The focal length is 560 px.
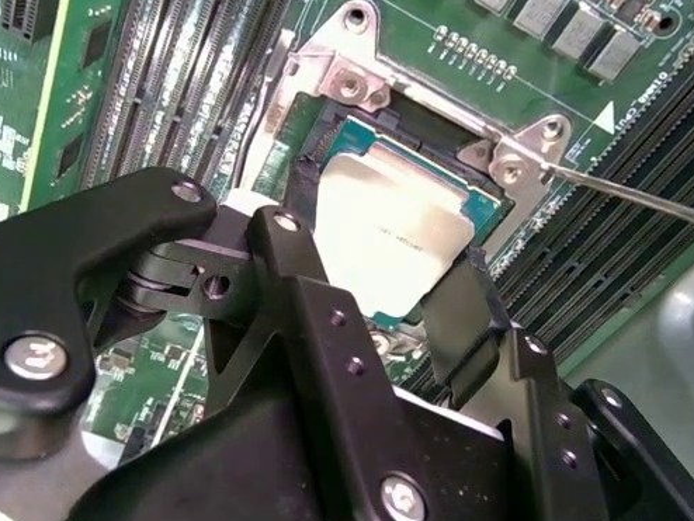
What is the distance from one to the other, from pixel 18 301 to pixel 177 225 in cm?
3.4

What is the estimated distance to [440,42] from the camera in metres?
0.130

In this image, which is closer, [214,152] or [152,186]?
[152,186]

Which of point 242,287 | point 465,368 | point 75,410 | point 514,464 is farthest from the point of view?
point 465,368

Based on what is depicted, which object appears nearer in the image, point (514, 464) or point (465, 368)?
point (514, 464)

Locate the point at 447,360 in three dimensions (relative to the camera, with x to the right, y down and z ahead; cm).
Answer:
(2.5, 2.5, 13.9)

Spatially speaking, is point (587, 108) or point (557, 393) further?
point (587, 108)

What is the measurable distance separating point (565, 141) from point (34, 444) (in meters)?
0.132

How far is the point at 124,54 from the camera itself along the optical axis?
131 millimetres

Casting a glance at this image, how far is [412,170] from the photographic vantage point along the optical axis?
0.142 metres

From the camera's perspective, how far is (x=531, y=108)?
138 mm

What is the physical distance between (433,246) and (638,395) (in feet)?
0.255

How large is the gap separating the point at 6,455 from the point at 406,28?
113 mm

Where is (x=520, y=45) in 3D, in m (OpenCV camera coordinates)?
(0.040, -0.050, 0.129)

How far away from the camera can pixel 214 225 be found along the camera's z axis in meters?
0.112

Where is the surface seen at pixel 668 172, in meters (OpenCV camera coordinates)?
(0.083, -0.023, 0.144)

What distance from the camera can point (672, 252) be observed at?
15.9 cm

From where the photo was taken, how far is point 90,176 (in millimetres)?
148

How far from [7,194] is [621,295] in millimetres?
184

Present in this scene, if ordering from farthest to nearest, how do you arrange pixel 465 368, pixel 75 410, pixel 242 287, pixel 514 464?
pixel 465 368 → pixel 242 287 → pixel 514 464 → pixel 75 410

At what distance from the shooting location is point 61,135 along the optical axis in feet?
0.399

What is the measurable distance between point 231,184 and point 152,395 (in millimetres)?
100

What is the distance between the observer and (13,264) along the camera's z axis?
0.071 metres
